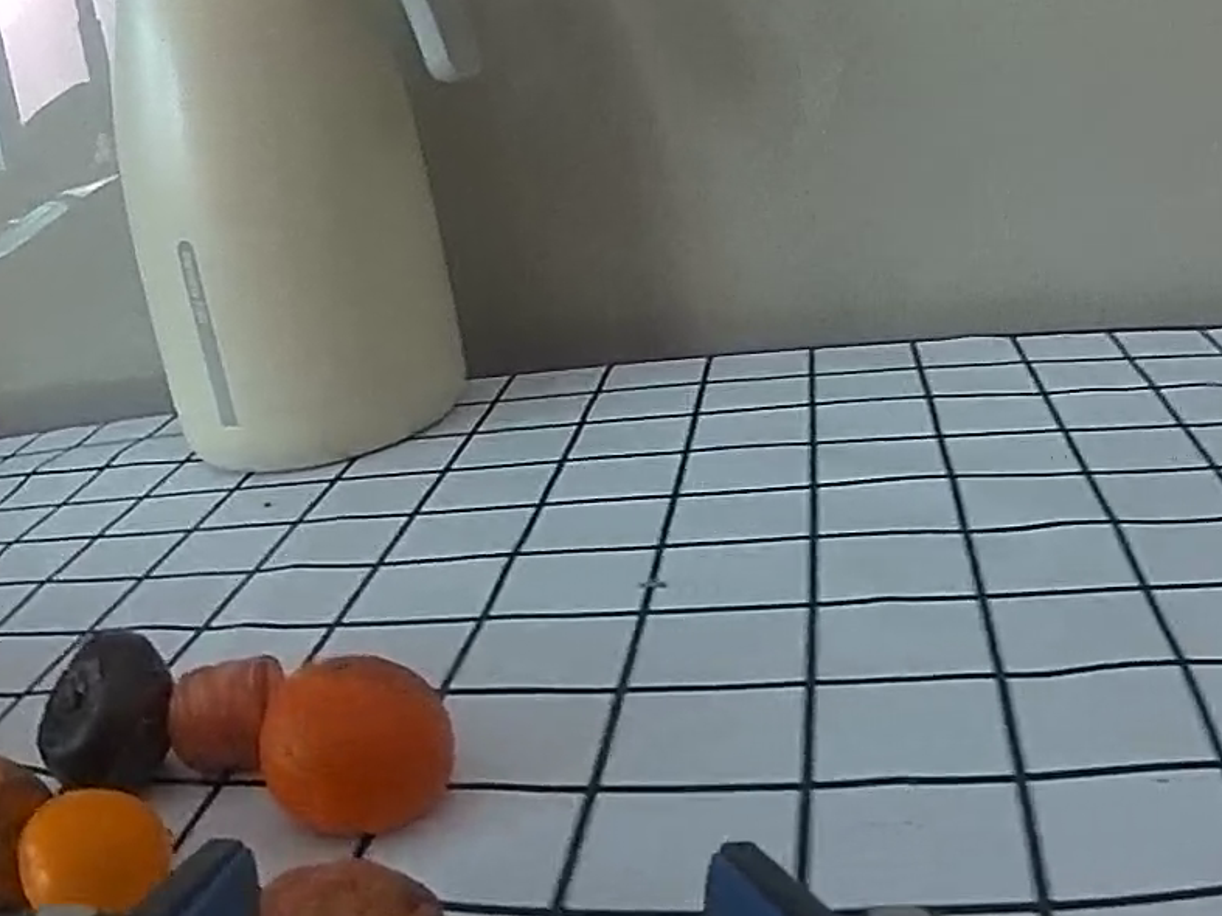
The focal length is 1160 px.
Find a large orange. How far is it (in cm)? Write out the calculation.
Pixel: (351, 732)
Endpoints: (260, 745), (454, 745)
Size in the image = 454 - 260 = 194 px
True size ≈ 4.3 cm
Distance from the camera = focal length × true size / size in the image = 1160 × 4.3 / 194 = 25.7 cm
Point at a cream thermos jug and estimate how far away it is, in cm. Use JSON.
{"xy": [264, 129], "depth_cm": 42.7}
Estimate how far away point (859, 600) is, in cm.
30.7
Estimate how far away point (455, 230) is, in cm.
56.0
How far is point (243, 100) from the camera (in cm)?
42.2
